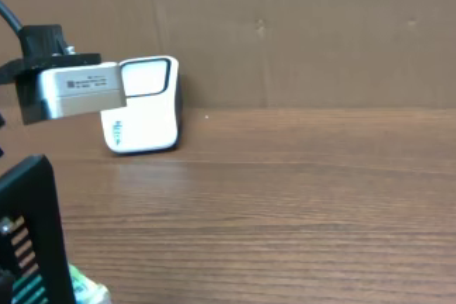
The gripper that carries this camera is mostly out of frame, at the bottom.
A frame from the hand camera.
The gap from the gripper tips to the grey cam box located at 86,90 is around 138 mm.
